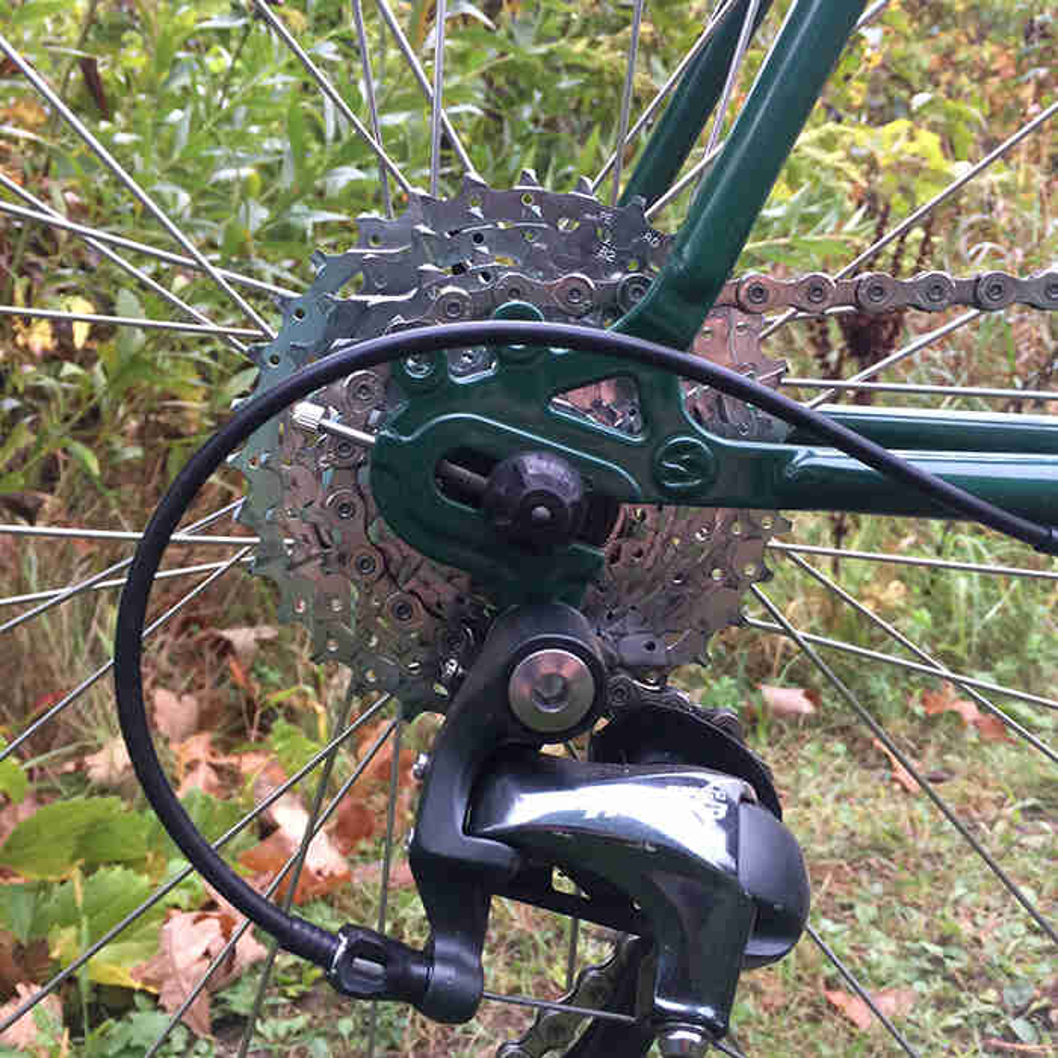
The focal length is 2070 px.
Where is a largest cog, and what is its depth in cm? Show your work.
Position in the image: (328, 475)
Edge pixels: (442, 706), (523, 176)
Apparent size = √((523 - 442)² + (706 - 176)²) = 536 px
Actual size ≈ 11.3 cm
Distance from the camera = focal length × actual size / apparent size = 2070 × 11.3 / 536 = 43.6 cm
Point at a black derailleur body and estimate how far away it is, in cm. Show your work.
Position in the image: (593, 825)
Edge pixels: (420, 798), (806, 875)
Apparent size = √((806 - 420)² + (875 - 798)²) = 394 px
Actual size ≈ 7.8 cm
Distance from the camera = focal length × actual size / apparent size = 2070 × 7.8 / 394 = 41.0 cm
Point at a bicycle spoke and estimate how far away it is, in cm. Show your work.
Position in the image: (296, 871)
Edge pixels: (242, 1055), (351, 677)
Apparent size = √((351 - 242)² + (1055 - 677)²) = 393 px
Actual size ≈ 9.2 cm
Distance from the camera = focal length × actual size / apparent size = 2070 × 9.2 / 393 = 48.5 cm
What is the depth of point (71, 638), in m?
0.670
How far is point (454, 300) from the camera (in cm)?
42.2
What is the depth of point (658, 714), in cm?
44.2
